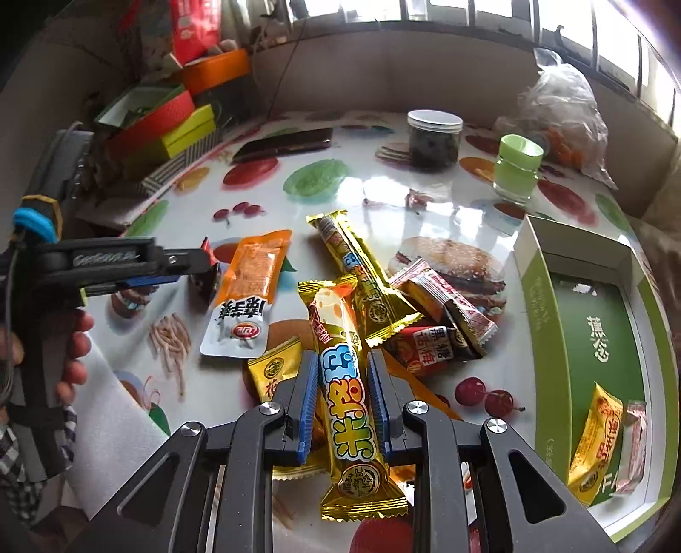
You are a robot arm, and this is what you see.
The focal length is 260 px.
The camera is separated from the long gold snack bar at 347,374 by 0.105 meters.
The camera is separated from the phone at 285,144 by 0.356 meters.
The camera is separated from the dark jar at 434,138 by 0.260 meters.
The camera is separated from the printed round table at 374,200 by 0.250 meters.
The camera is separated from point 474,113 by 0.393 meters.
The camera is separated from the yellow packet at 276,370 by 0.142 meters.
